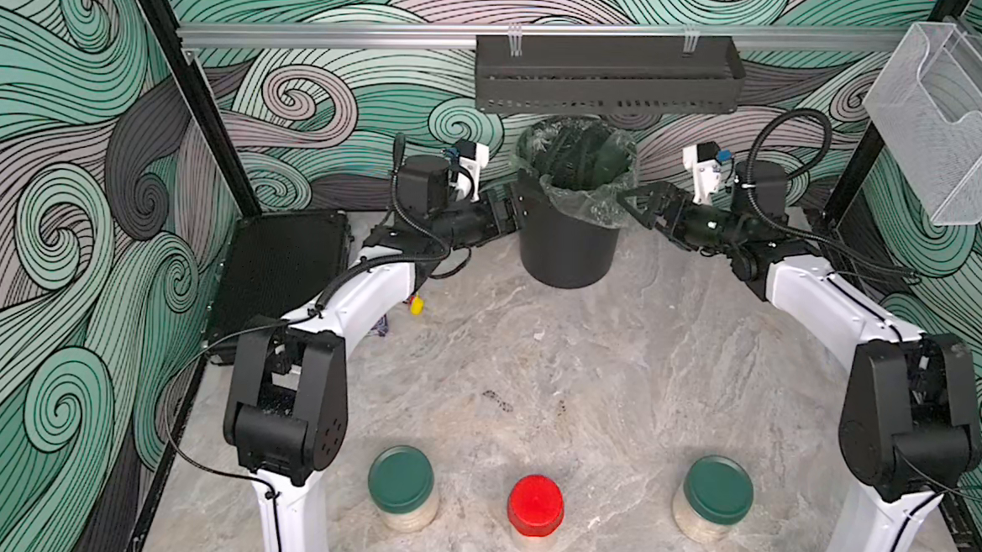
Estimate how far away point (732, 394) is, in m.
0.981
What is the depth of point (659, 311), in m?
1.088
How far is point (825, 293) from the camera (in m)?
0.619
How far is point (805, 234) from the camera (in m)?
0.727
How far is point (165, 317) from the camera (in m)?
0.980
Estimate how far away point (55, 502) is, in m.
0.751
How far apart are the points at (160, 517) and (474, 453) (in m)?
0.444
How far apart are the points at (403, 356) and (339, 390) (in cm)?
48.1
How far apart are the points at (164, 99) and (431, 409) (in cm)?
65.5
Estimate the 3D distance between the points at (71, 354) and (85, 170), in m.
0.239
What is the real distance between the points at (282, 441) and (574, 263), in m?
0.702
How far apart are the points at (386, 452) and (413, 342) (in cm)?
26.9
